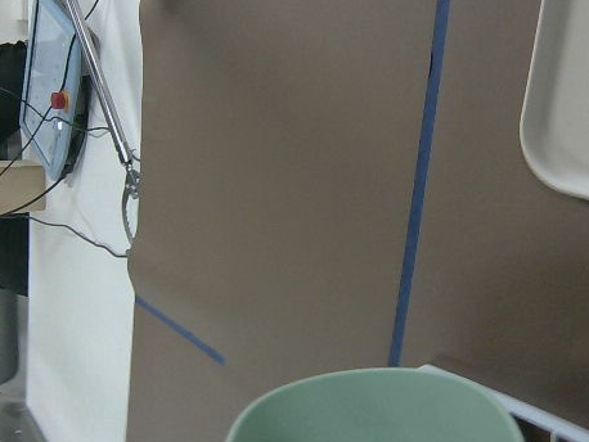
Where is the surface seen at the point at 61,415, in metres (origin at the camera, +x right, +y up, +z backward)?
(-0.488, -0.408, -1.306)

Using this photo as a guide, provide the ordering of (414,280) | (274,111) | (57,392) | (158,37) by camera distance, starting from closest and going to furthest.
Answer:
1. (414,280)
2. (274,111)
3. (158,37)
4. (57,392)

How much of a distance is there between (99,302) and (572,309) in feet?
3.042

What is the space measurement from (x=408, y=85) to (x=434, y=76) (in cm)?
2.2

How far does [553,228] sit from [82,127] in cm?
90.9

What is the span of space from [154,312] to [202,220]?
6.27 inches

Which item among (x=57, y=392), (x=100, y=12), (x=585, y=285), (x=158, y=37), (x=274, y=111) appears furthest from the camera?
(x=57, y=392)

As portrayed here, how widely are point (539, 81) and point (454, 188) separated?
88mm

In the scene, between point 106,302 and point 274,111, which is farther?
point 106,302

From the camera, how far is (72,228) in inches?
45.93

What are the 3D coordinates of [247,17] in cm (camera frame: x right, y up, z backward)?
(-4.2, 18.2, -53.0)

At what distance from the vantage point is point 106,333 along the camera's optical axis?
109.5 cm

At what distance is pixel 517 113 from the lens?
1.132ft

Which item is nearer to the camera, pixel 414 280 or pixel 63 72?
pixel 414 280

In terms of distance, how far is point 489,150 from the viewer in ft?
1.188

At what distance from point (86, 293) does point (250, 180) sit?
27.92 inches

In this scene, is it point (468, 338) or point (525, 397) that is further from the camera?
point (468, 338)

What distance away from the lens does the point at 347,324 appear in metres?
0.474

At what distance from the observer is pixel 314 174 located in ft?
1.594

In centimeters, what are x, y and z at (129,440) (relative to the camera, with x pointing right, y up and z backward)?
(-21.2, -28.2, -79.7)

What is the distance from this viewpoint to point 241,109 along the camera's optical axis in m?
0.552

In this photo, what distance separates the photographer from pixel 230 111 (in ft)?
1.847

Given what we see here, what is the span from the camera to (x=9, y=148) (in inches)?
55.43
